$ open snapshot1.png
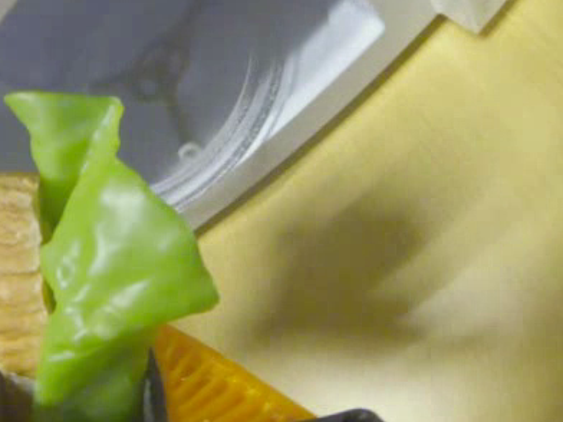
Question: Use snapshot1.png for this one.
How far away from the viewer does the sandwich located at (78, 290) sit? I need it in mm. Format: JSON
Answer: {"answer_mm": 99}

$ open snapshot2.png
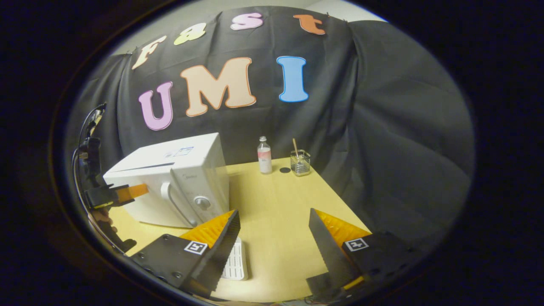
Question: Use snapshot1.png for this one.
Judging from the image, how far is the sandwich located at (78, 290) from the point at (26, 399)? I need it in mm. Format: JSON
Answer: {"answer_mm": 38}

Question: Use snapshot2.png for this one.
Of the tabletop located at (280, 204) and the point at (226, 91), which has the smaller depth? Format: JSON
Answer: {"answer": "tabletop located at (280, 204)"}

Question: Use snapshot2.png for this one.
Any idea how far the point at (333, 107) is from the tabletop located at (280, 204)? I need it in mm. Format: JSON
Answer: {"answer_mm": 640}

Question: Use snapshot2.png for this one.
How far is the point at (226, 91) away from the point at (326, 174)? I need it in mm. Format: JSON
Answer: {"answer_mm": 841}

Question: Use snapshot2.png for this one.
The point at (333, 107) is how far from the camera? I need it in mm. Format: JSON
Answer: {"answer_mm": 673}

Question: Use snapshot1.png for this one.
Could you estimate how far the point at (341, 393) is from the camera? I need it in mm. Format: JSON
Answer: {"answer_mm": 267}

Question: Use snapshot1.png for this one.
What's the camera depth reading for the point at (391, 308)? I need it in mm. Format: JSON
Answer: {"answer_mm": 271}

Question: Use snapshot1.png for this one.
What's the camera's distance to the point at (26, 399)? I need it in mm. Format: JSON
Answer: {"answer_mm": 96}

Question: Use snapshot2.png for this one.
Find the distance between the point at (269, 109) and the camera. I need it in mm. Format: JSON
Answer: {"answer_mm": 631}

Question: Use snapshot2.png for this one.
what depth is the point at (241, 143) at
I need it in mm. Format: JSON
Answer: {"answer_mm": 693}

